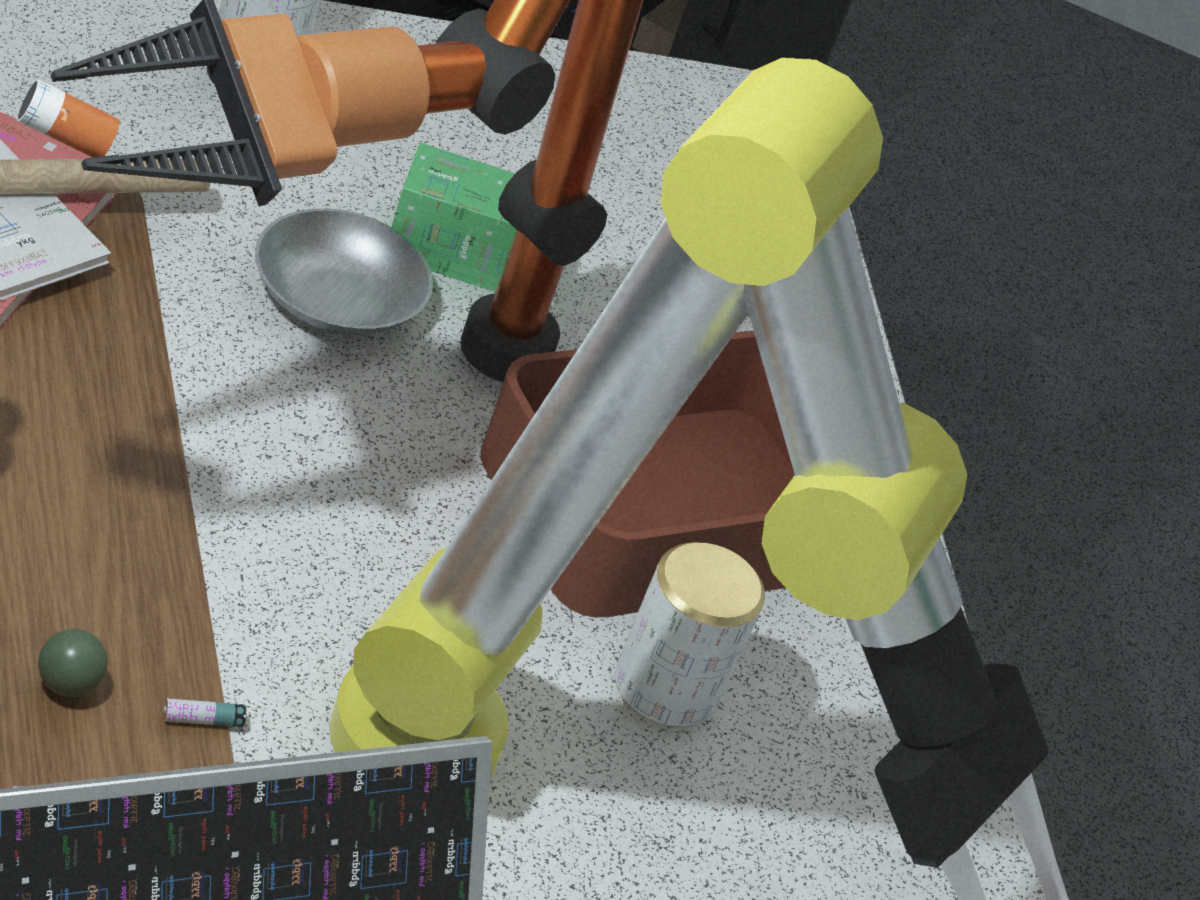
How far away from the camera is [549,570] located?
1567mm

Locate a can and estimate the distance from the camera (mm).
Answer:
(689, 634), 1736 mm

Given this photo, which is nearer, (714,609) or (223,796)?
(223,796)

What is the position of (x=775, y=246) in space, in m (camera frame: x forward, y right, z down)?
(1.339, 0.088, -0.102)

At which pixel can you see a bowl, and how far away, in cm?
(343, 271), 204.1 cm

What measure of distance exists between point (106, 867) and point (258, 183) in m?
0.399

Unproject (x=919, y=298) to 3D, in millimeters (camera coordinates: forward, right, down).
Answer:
(3712, 443, -210)

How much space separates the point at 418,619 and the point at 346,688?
11.1 centimetres

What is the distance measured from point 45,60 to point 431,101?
0.624 m

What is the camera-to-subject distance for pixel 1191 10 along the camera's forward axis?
4359 millimetres

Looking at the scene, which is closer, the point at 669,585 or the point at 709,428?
the point at 669,585

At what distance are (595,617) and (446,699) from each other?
0.250 m

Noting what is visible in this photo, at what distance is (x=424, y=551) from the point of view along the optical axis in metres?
1.855

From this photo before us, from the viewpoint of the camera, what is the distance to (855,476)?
142.1 centimetres

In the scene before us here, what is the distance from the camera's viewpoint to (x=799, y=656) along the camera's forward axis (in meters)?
1.882

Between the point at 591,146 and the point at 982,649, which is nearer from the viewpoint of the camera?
the point at 591,146

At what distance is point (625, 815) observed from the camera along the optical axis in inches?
68.21

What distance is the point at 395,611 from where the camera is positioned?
1.627 meters

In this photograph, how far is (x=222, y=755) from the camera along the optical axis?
1675 millimetres
